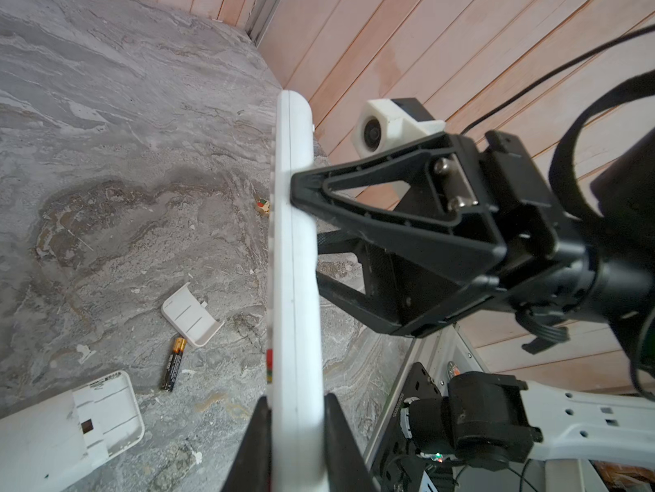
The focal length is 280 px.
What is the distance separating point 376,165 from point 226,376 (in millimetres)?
240

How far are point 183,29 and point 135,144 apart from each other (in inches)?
11.44

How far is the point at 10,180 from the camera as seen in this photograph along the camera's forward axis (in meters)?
0.208

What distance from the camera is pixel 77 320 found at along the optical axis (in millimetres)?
201

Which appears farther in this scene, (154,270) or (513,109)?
(513,109)

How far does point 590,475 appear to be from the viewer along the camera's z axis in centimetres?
61.2

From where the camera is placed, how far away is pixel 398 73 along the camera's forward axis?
575mm

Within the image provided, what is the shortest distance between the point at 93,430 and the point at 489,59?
2.257 feet

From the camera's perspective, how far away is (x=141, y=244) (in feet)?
0.856

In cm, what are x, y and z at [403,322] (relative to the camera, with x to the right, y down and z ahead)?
(4.0, 3.9, 15.5)

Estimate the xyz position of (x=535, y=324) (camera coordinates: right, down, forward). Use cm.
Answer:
(10.6, 3.8, 15.5)

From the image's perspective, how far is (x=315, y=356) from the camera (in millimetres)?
84

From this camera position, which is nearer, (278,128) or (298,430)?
(298,430)

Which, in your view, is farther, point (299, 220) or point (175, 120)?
point (175, 120)

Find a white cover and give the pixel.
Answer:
(192, 315)

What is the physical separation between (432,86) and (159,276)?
0.563 m

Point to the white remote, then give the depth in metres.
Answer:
(294, 255), 0.101 metres

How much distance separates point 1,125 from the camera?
22.0 cm

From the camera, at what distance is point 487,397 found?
1.078ft
